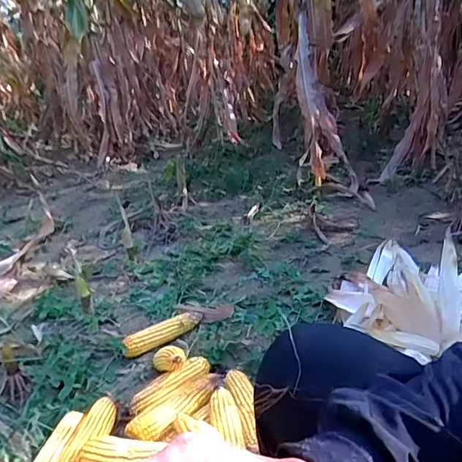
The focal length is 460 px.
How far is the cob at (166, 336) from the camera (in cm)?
114.8
